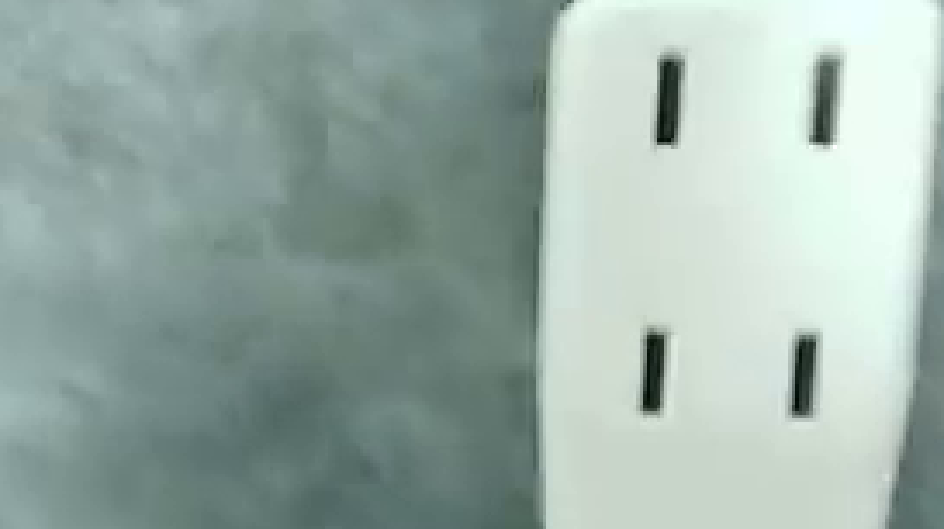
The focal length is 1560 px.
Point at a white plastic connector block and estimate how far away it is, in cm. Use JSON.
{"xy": [741, 133], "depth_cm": 12.3}
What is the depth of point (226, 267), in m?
0.15
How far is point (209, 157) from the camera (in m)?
0.15
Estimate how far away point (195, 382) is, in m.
0.15
